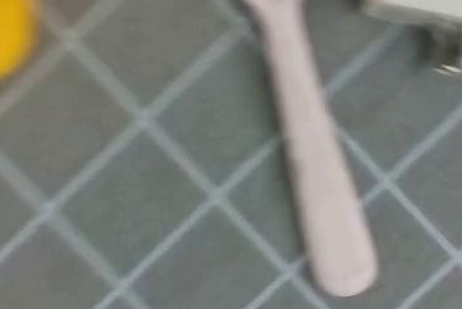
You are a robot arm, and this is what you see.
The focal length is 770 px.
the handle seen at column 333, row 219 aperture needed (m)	0.019
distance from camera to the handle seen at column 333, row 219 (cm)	28.7
